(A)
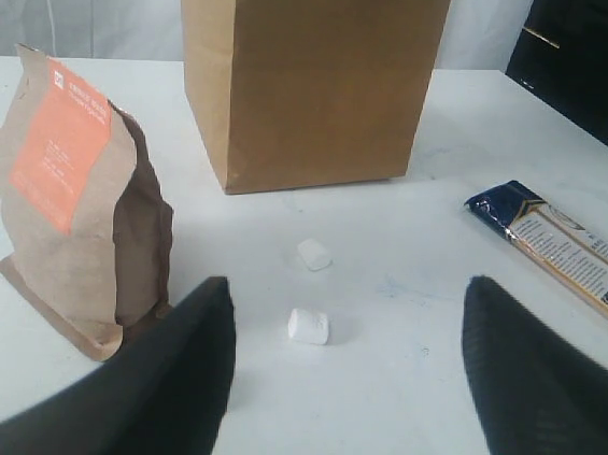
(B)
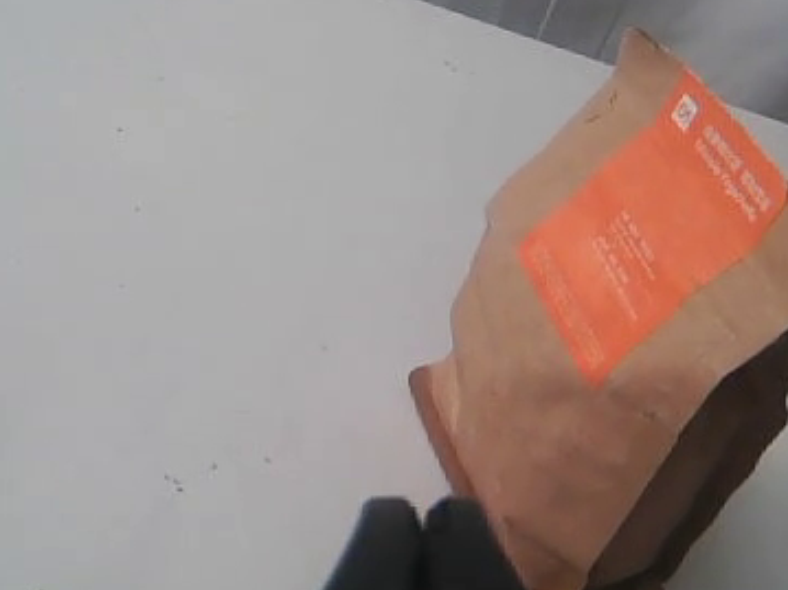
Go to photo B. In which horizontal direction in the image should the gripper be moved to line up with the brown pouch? Right.
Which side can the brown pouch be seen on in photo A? Left.
